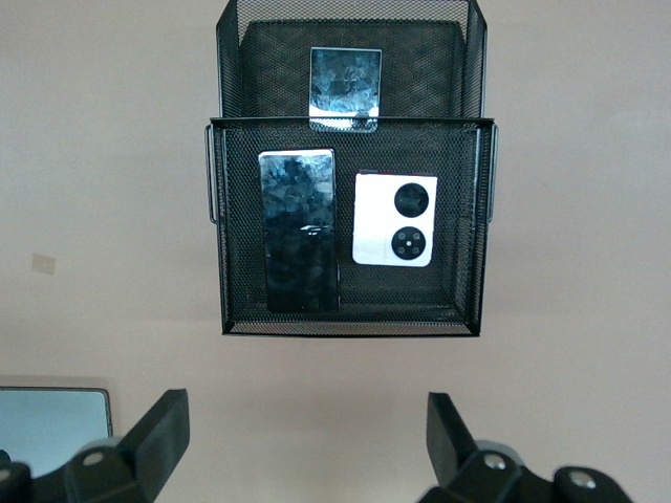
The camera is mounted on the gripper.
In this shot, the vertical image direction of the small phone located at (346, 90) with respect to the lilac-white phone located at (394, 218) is up.
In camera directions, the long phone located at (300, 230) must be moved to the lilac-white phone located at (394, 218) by 8.8 cm to the right, 1.0 cm up and 1.1 cm back.
